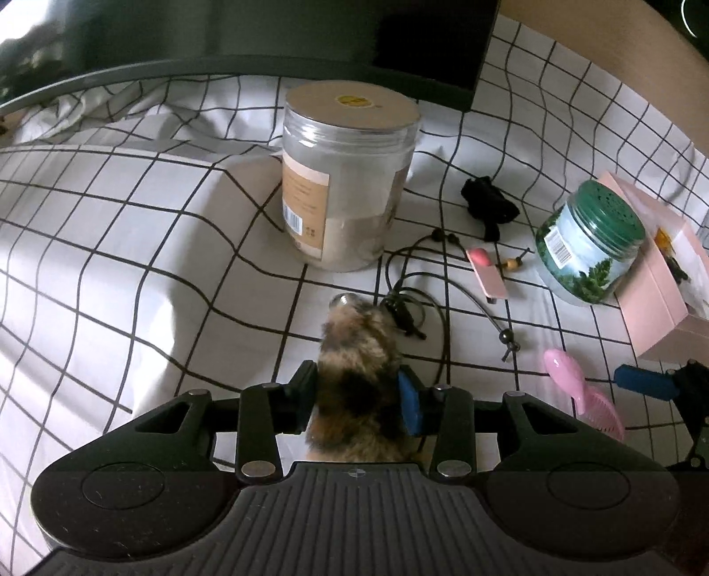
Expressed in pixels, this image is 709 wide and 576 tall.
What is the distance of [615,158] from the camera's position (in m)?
0.298

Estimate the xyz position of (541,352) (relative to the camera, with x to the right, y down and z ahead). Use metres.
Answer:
(0.124, 0.038, 0.197)

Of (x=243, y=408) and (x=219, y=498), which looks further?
(x=243, y=408)

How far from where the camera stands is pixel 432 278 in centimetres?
21.8

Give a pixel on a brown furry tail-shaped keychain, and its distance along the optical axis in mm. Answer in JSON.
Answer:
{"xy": [355, 350], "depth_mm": 140}

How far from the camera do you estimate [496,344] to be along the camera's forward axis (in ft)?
0.642

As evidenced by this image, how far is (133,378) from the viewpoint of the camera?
139 mm

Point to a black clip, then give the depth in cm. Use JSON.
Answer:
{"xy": [488, 202], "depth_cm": 25.4}

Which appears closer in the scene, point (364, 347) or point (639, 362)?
point (364, 347)

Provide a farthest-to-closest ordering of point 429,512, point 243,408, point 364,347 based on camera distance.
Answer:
point 364,347
point 243,408
point 429,512

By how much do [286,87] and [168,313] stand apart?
9.15 inches

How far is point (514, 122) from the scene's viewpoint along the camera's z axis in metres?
0.268

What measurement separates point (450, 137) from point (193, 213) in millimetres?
225

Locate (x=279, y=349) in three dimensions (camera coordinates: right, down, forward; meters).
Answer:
(-0.041, 0.029, 0.173)

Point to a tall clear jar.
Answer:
[350, 177]

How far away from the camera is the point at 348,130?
132 millimetres

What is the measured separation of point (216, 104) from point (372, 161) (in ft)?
0.778

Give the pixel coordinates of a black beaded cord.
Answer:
(399, 311)

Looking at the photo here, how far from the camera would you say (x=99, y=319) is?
0.462 ft

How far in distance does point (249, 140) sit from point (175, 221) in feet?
0.497

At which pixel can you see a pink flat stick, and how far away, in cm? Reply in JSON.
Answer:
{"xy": [485, 273], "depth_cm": 22.1}

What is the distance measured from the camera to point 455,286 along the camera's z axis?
0.713ft
